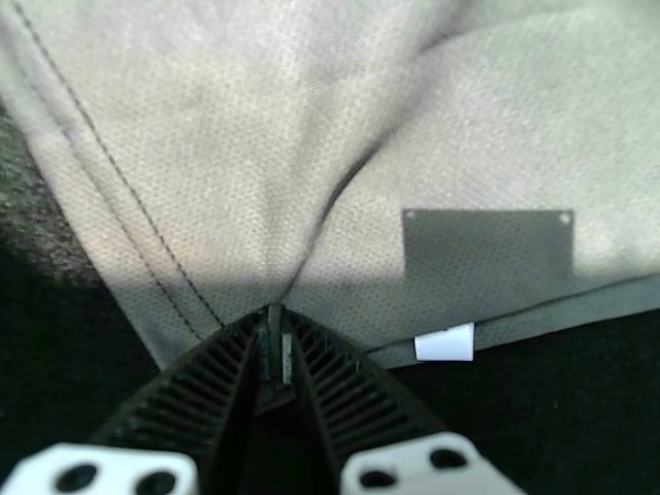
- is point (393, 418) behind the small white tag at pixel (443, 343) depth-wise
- no
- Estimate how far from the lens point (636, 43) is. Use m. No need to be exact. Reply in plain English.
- Looking through the camera, point (636, 43) is about 0.13 m away.
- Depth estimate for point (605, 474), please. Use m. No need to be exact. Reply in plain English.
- The distance from the camera to point (605, 474) is 0.15 m.
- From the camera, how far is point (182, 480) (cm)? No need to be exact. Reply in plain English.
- Seen from the camera, point (182, 480) lies at a depth of 7 cm.
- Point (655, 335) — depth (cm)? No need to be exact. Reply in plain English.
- Point (655, 335) is at a depth of 14 cm.
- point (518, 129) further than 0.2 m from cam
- no
